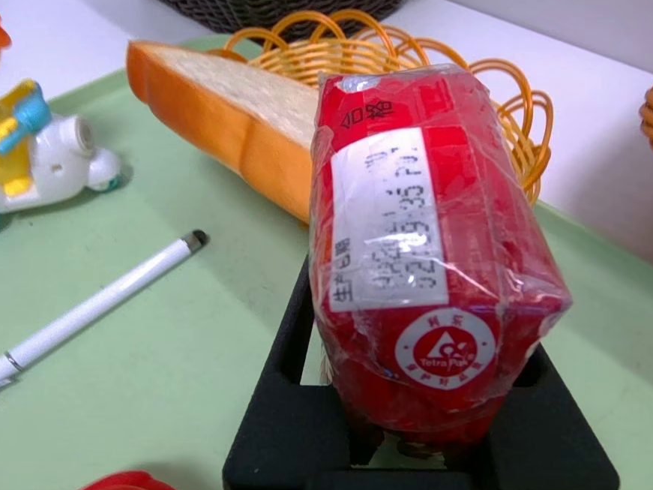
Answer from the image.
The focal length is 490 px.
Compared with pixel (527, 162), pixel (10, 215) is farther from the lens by 7.8 centimeters.
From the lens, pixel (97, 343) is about 20.6 centimeters away.
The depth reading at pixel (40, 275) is 23.5 centimeters.
